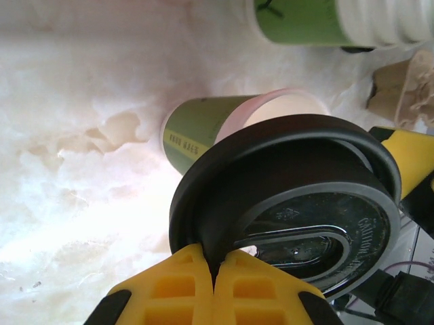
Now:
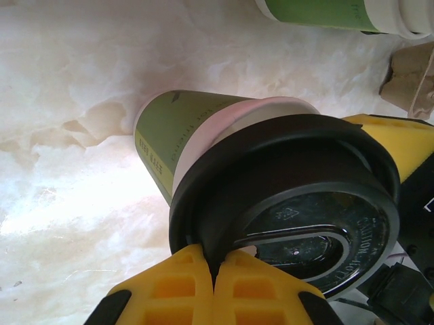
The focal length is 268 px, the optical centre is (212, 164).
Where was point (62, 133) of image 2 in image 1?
[85, 139]
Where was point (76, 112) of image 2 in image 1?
[97, 121]
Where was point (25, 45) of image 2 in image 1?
[58, 63]
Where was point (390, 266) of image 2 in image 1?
[394, 275]
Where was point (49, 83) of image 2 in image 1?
[75, 95]
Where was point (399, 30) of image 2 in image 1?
[373, 42]
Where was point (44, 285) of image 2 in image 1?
[61, 287]
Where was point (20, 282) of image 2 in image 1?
[39, 283]
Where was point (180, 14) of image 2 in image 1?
[186, 38]
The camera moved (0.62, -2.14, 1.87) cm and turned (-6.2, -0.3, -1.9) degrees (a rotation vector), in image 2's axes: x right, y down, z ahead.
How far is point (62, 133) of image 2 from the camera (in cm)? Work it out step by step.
In image 1: (85, 139)
Lens distortion: small
Corrected for the turn = (85, 139) rotated by (6.2, 0.3, 1.9) degrees = (86, 105)
Disparity in y = 105 - 133 = -28 px
Pixels from centre = 105 - 164 = -59 px
Depth = (focal length * move down - pixels from centre * move ahead) / disparity = (268 * (-2.14) - (-59) * 1.87) / (-28) = (-573.52 - (-110.33)) / (-28) = -463.19 / (-28) = 16.5 cm
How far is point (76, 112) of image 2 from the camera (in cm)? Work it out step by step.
In image 1: (97, 121)
Lens distortion: small
Corrected for the turn = (97, 121) rotated by (6.2, 0.3, 1.9) degrees = (98, 87)
Disparity in y = 87 - 112 = -25 px
Pixels from centre = 87 - 164 = -77 px
Depth = (focal length * move down - pixels from centre * move ahead) / disparity = (268 * (-2.14) - (-77) * 1.87) / (-25) = (-573.52 - (-143.99)) / (-25) = -429.53 / (-25) = 17.2 cm
